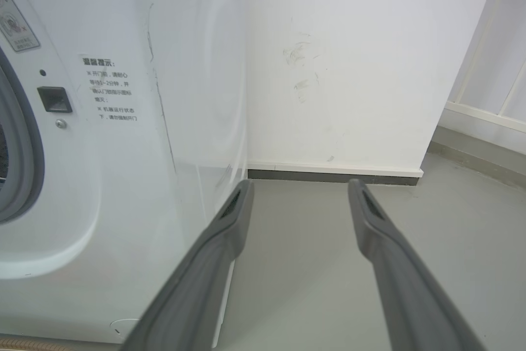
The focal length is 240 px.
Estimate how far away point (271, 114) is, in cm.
84.0
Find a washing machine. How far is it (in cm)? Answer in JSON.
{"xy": [117, 123], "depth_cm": 19.7}
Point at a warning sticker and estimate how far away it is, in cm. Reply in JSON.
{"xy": [106, 84], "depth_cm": 18.0}
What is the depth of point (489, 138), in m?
1.34
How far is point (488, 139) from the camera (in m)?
1.35
